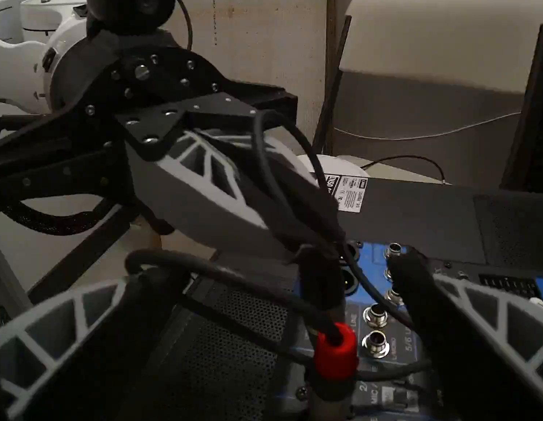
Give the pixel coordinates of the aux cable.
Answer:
(317, 277)

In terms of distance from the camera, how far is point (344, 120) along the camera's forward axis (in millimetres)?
1138

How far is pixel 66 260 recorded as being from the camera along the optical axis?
3.981ft

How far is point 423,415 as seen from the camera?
14.3 centimetres

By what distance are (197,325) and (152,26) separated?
0.20m

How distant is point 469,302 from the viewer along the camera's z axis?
0.08m

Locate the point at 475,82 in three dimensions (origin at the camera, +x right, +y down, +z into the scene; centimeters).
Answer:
(43.4, -26.8, 68.4)

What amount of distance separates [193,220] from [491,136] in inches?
46.67

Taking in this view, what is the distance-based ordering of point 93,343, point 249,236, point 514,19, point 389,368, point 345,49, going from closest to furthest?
point 93,343, point 249,236, point 389,368, point 514,19, point 345,49

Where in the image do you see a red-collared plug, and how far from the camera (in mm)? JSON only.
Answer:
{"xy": [333, 352], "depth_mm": 103}

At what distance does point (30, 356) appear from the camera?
2.61 inches

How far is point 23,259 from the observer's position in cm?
106.7

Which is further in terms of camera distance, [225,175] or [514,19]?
[514,19]

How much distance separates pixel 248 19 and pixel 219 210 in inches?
39.33

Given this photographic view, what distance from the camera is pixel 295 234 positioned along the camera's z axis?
0.362ft

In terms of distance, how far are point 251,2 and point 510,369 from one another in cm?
107.0

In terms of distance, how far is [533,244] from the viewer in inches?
11.04

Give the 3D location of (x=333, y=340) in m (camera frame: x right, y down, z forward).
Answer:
(0.018, 0.038, 0.103)

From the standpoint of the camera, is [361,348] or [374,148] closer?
[361,348]
